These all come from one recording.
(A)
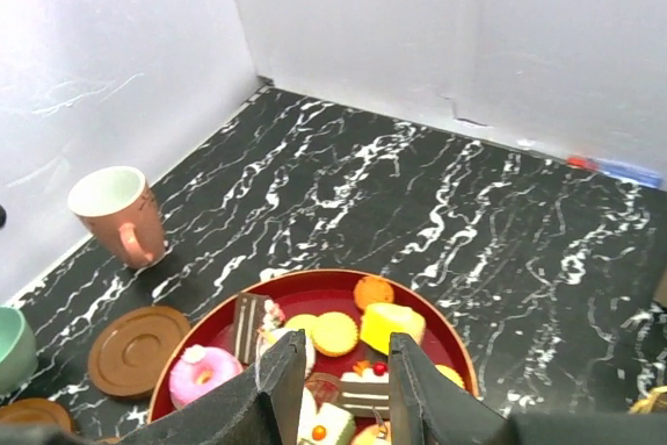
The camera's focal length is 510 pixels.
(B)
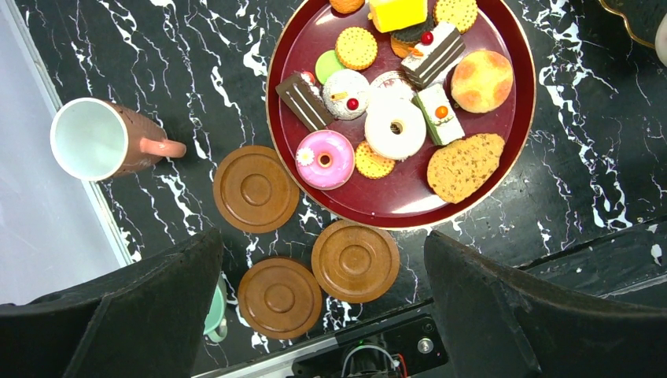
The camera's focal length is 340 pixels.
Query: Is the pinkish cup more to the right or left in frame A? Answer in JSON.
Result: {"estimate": "left"}
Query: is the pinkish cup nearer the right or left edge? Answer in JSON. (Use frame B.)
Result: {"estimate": "left"}
